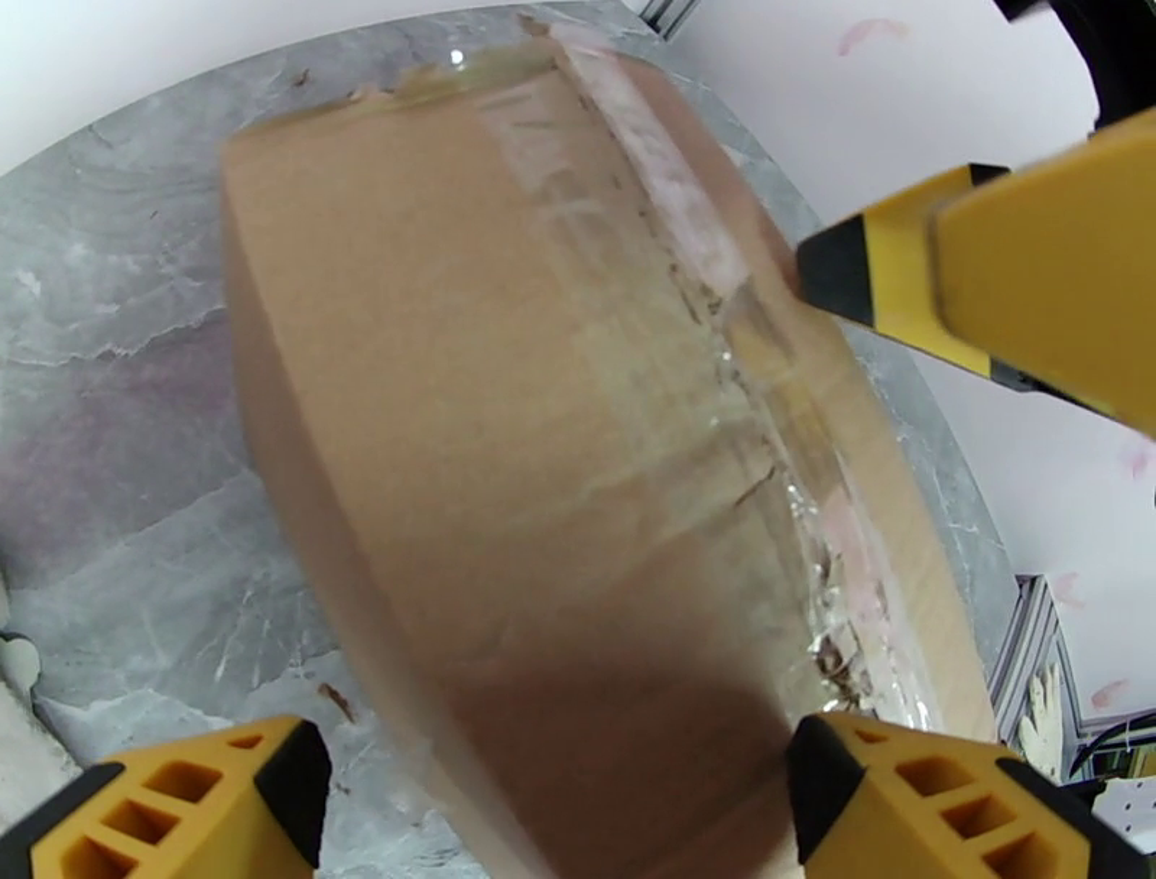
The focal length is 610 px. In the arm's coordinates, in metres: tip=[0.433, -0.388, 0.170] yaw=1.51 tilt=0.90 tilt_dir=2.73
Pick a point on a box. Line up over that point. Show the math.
Box: at (551, 477)
Going straight down, the gripper lands at: (579, 751)
Offset right in the image ≈ -0.009 m
Offset up in the image ≈ 0.044 m
Image right, in the arm's axes = (cos(yaw), sin(yaw)) = (cos(1.51), sin(1.51)) = (0.061, 0.998)
Image up, in the arm's axes = (-sin(yaw), cos(yaw)) = (-0.998, 0.061)
Move = offset right × image right + offset up × image up = -0.009 × (0.061, 0.998) + 0.044 × (-0.998, 0.061) = (-0.044, -0.006) m
New position = tip + move = (0.433, -0.388) + (-0.044, -0.006) = (0.389, -0.394) m
Distance to move = √((-0.044)² + (-0.006)²) = 0.044 m
Lined up already (within 0.02 m)? 0.044 ≥ 0.02, so no
